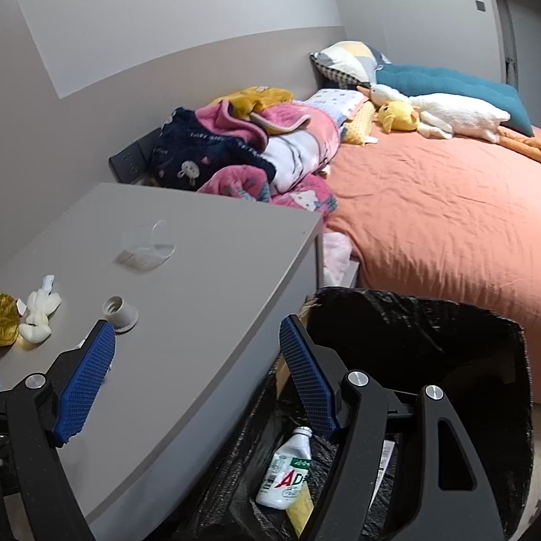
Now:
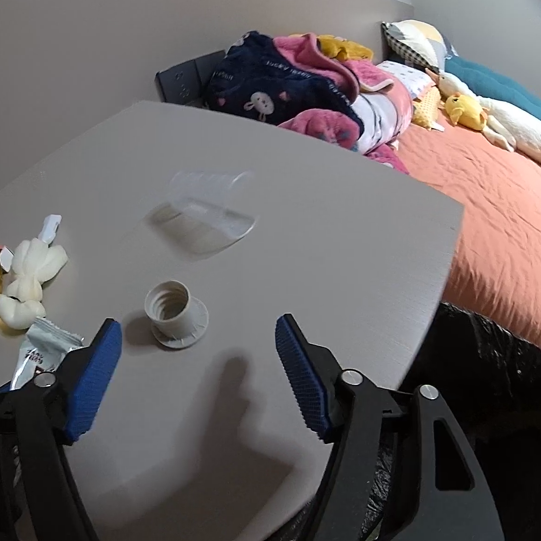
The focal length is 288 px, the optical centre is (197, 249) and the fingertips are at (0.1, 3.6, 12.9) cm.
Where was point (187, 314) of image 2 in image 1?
[123, 309]
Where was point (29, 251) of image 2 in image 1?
[37, 297]
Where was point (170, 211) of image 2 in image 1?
[127, 254]
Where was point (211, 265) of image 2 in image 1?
[146, 281]
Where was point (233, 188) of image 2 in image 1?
[154, 231]
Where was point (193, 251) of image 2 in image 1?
[142, 269]
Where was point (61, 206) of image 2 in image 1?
[55, 266]
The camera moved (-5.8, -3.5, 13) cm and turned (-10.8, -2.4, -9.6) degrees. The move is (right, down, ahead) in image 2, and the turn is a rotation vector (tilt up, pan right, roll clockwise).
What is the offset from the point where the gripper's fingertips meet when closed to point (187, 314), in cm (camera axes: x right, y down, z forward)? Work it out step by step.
Same point in image 1: (123, 309)
Lens distortion: small
Corrected for the turn = (123, 309) rotated by (10.8, 2.4, 9.6) degrees = (133, 242)
Disparity in y = 242 - 314 = -72 px
Pixels from centre = 242 - 249 = -7 px
Depth = (focal length * move down - pixels from centre * move ahead) / disparity = (288 * (-3.5) - (-7) * 13) / (-72) = (-1008 - (-91)) / (-72) = -917 / (-72) = 12.7 cm
Right of the camera = (x - centre x) * depth / focal length = (187 - 197) * 12.7 / 288 = -0.4 cm
Down from the camera = (y - centre y) * depth / focal length = (314 - 249) * 12.7 / 288 = 2.9 cm
Offset = (right, down, depth) - fingertips = (-0.4, 2.9, 12.7) - (0.1, 3.6, 12.9) = (-0.5, -0.7, -0.2) cm
If I closed now, would that point be between the fingertips? yes
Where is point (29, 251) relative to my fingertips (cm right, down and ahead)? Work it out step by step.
Same point in image 1: (37, 297)
Lens distortion: too large to triangulate
Depth by eye ≈ 19.0 cm
Right of the camera ≈ -12.7 cm
Down from the camera ≈ 0.1 cm
Offset = (right, down, depth) - fingertips = (-12.7, 0.1, 19.0) - (0.1, 3.6, 12.9) = (-12.8, -3.5, 6.1) cm
If I closed now, would that point be between the fingertips? no
